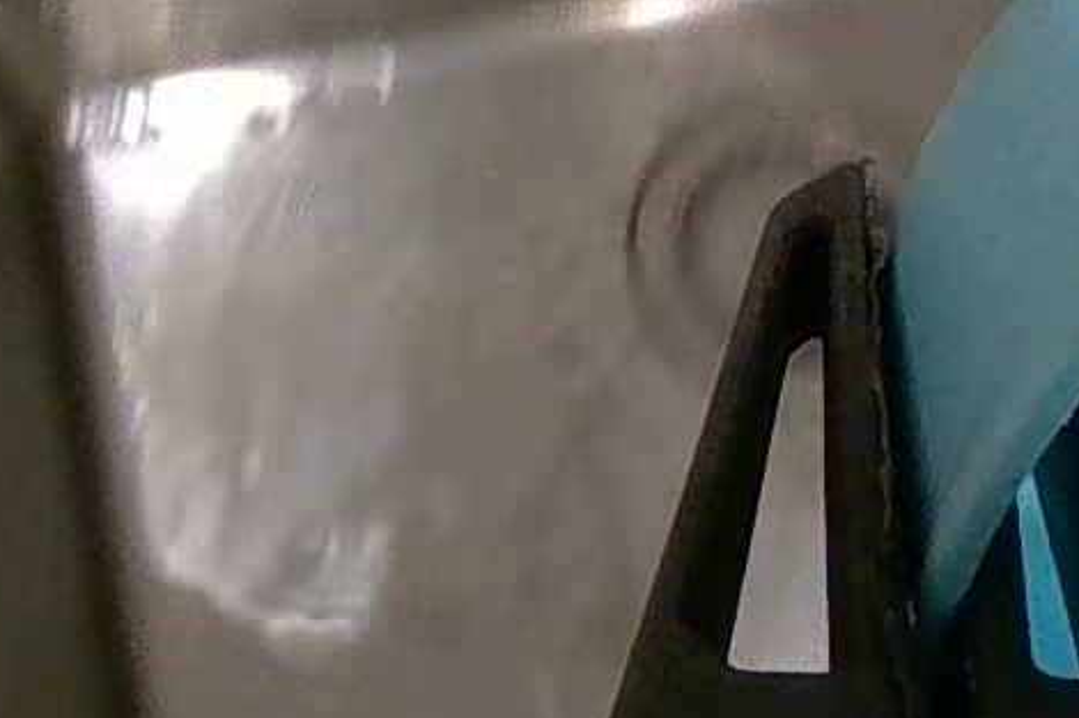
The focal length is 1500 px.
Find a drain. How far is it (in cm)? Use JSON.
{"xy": [742, 152], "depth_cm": 51.8}
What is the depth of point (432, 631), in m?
0.451
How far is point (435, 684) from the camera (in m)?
0.446
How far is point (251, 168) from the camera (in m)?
0.490
